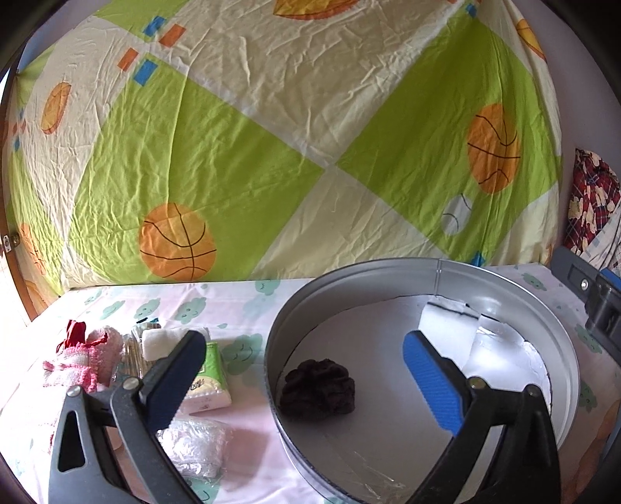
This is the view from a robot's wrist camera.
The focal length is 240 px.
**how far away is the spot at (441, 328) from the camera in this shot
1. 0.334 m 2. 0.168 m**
2.

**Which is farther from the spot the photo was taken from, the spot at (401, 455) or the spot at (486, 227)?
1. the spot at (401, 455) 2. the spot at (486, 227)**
2.

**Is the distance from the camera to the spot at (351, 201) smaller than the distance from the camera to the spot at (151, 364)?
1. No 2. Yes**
1.

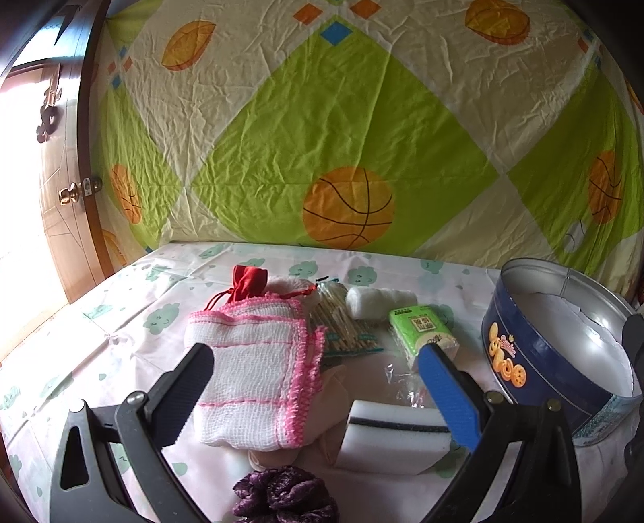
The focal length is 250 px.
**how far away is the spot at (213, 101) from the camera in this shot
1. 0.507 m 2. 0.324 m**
2.

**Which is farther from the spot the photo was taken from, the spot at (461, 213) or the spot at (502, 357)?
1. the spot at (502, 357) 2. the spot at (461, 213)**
2.

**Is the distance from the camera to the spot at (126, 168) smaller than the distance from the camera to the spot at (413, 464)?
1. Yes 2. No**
2.

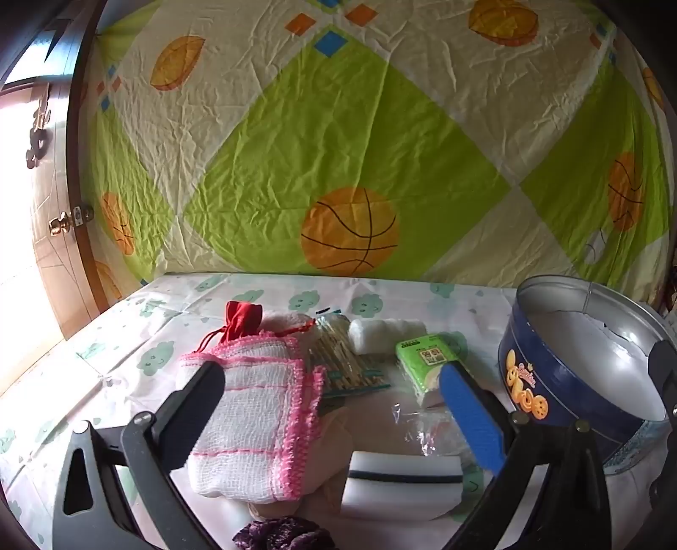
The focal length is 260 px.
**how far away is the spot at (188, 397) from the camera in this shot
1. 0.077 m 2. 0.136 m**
1.

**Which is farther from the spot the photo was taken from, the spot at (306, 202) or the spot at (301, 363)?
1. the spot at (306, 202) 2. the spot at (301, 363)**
1.

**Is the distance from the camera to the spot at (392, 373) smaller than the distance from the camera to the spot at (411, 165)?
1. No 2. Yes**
2.

